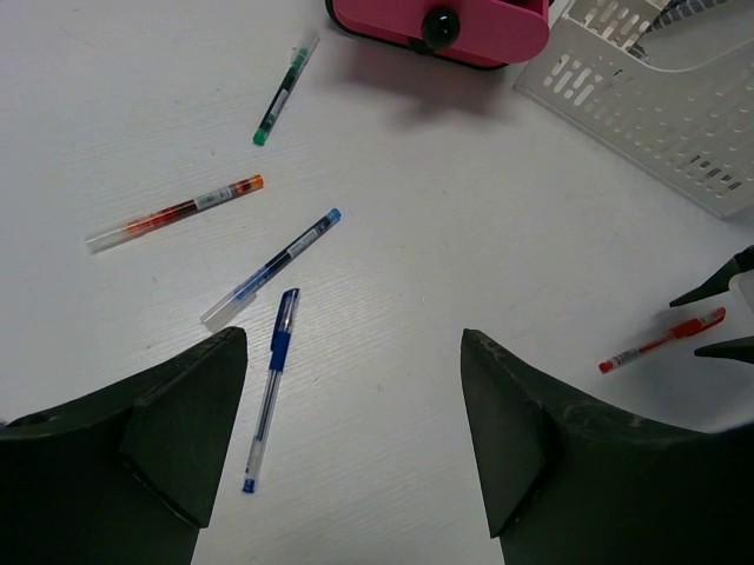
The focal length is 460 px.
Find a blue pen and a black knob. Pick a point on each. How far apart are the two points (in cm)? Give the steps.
Blue pen: at (289, 303), depth: about 35.9 cm
Black knob: at (441, 26), depth: about 35.3 cm
Difference in the image plane: about 24.3 cm
Depth difference = 35.9 - 35.3 = 0.6 cm
Total distance = sqrt(difference in the image plane^2 + depth difference^2) = sqrt(24.3^2 + 0.6^2) = 24.3 cm
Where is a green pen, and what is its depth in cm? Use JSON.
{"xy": [308, 44], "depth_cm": 44.8}
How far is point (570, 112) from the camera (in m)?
0.474
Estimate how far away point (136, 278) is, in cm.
34.7
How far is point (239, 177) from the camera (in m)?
0.391
